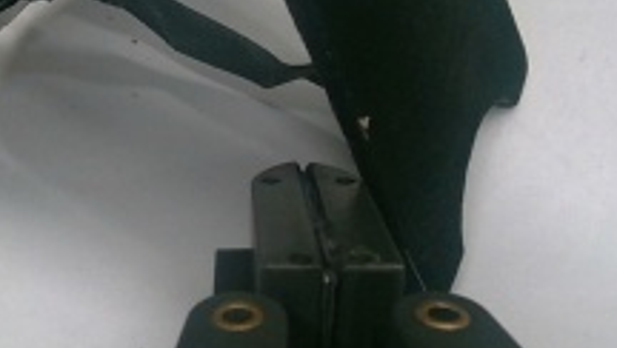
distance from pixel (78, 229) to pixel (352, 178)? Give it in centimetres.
approx. 6.2 cm
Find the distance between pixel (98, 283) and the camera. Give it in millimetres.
approx. 118 mm
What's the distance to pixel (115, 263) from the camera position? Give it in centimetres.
approx. 12.1 cm
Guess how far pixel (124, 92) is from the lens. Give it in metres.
approx. 0.144 m
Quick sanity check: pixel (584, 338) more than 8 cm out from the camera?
yep
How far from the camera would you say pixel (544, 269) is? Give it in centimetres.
approx. 12.4 cm
